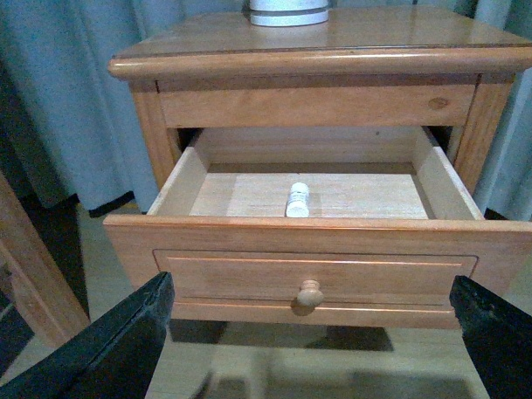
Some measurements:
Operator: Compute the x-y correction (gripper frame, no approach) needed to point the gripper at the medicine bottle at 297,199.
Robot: Right: 0.5 inches, down: 4.9 inches
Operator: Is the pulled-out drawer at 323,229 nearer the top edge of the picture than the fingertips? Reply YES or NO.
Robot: YES
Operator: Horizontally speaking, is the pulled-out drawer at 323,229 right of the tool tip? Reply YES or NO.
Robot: YES
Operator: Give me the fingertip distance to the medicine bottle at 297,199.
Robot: Around 12.7 inches
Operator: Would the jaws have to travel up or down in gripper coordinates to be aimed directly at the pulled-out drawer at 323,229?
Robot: Down
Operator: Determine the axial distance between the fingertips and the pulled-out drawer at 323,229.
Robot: Around 6.3 inches
